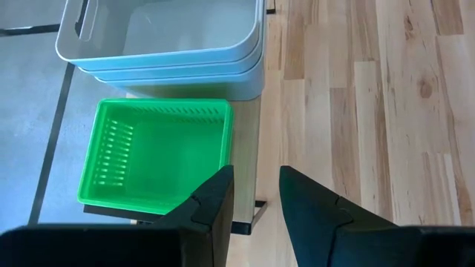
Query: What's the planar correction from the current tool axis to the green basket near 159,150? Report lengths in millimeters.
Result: left 115 / down 69
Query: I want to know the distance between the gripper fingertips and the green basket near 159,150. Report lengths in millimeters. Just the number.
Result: 231
